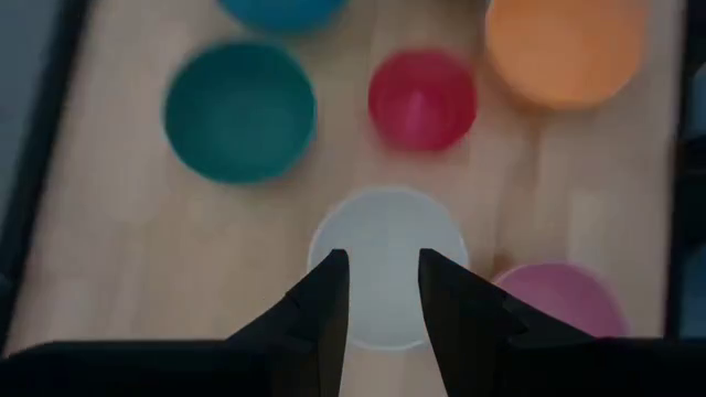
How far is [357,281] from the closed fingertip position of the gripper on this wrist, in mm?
283

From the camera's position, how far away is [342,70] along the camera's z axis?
1.398ft

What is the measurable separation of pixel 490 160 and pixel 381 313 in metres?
0.22

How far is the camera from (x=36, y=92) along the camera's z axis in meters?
0.39

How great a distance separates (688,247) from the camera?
0.42 metres

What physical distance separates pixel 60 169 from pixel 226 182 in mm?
225

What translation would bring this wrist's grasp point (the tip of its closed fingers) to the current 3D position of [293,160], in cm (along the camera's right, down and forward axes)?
(-6.9, -5.9, 23.4)

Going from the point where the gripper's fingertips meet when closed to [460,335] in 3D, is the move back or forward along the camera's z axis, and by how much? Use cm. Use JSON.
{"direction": "back", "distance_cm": 3.4}

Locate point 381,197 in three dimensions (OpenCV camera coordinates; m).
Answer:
(0.025, -0.004, 0.351)

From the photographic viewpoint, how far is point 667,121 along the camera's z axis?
43.6 cm

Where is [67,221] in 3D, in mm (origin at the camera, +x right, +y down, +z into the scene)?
(-325, 22, 398)

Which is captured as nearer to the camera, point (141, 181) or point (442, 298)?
point (442, 298)

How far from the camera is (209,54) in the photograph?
35.9 centimetres

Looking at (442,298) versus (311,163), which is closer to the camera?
(442,298)

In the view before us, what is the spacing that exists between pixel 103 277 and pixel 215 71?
260mm

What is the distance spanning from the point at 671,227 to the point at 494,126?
24.5cm

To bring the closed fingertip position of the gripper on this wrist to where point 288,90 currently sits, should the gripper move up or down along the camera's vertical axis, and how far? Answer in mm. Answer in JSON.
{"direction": "up", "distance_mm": 141}

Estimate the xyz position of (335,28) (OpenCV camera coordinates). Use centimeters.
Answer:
(-2.4, -21.1, 43.1)

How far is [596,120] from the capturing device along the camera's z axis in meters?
0.43

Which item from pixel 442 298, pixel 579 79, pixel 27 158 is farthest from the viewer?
pixel 579 79

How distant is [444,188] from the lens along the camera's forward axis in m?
0.42

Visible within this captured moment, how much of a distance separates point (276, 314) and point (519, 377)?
42 millimetres

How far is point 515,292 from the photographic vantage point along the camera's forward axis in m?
0.37

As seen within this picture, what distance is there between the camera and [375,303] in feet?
1.24

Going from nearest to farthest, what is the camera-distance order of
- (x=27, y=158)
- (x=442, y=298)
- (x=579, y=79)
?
(x=442, y=298), (x=27, y=158), (x=579, y=79)

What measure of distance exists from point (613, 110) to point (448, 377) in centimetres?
48.3

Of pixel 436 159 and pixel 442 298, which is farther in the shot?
pixel 436 159
